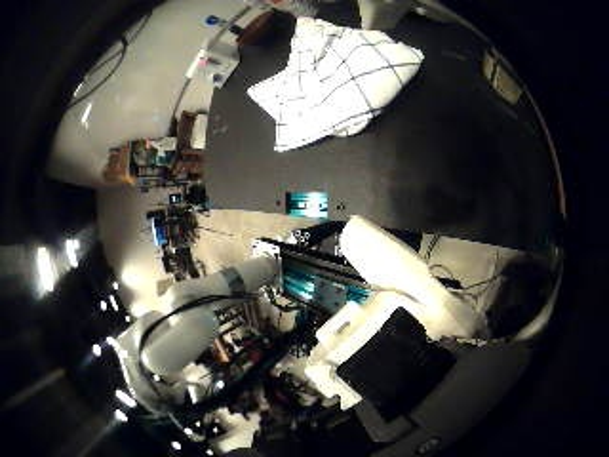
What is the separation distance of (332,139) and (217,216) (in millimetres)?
2617

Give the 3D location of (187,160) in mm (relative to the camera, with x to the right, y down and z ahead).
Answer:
(-1025, -572, 995)

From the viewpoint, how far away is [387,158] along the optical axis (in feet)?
0.568

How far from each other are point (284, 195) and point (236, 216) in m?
1.849

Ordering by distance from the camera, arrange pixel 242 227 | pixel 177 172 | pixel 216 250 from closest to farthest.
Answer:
1. pixel 177 172
2. pixel 242 227
3. pixel 216 250

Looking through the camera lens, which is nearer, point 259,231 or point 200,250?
point 259,231

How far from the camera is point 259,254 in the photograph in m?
0.473

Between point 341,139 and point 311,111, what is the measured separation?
68 mm

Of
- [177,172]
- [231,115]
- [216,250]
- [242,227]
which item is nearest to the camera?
[231,115]

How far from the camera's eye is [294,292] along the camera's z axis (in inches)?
16.88

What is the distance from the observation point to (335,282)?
334 mm

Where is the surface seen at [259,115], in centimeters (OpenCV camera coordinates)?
(-10.9, -28.0, 30.3)

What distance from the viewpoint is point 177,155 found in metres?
0.918

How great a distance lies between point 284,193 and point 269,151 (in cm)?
10.8

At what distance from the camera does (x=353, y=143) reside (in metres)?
0.197

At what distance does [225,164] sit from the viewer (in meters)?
0.432

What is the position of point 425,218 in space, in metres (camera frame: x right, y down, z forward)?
(0.164, -0.010, 0.156)

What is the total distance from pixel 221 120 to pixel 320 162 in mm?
495

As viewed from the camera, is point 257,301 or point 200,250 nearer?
point 257,301

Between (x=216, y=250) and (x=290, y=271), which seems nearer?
(x=290, y=271)

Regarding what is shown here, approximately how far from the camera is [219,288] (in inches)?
11.92

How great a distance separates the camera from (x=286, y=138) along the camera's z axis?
232mm

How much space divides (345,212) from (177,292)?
37.9 centimetres
